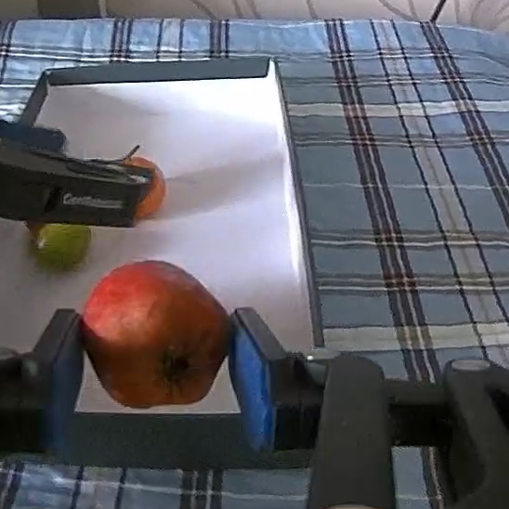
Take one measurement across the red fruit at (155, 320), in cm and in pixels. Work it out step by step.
Actual size ≈ 3.0 cm
Edge pixels: (151, 261), (162, 404)
Size in pixels = √((162 - 151)² + (404 - 261)²) = 143 px
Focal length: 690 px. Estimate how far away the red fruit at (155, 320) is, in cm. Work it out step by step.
Distance from the camera = focal length × actual size / size in pixels = 690 × 3.0 / 143 = 14.5 cm
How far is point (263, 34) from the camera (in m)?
0.59
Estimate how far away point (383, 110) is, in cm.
48.9
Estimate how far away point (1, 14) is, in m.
0.73
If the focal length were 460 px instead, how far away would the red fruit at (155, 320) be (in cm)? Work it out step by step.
Distance from the camera = focal length × actual size / size in pixels = 460 × 3.0 / 143 = 9.7 cm
